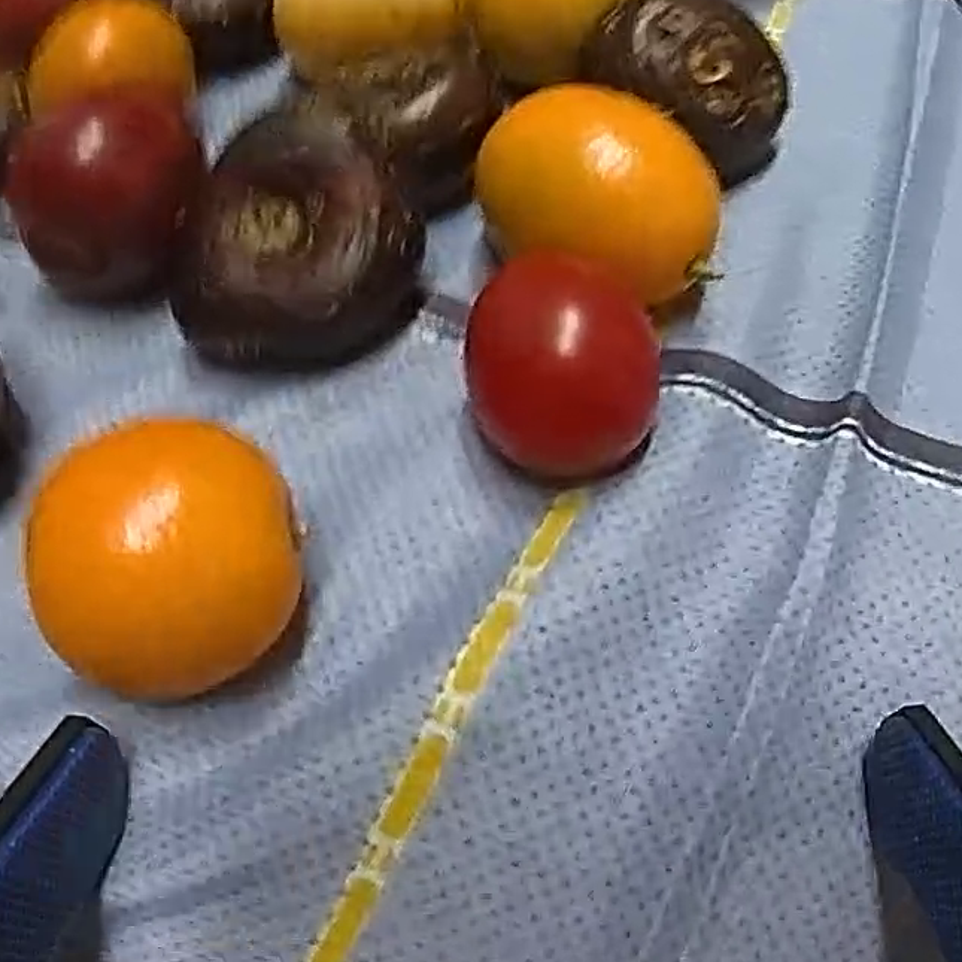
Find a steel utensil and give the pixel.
not in frame
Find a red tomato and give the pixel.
(561, 366)
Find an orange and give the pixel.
(161, 555)
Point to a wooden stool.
not in frame
